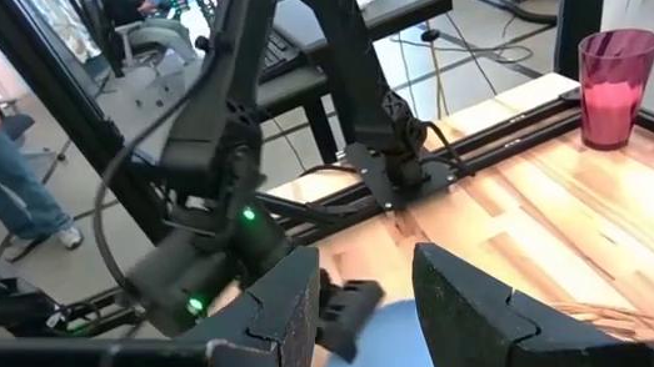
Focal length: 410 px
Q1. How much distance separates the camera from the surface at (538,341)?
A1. 0.056 m

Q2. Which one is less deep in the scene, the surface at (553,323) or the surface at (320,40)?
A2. the surface at (553,323)

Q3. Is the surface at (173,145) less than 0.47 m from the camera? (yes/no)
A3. yes

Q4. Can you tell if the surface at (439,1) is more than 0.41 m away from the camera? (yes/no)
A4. yes

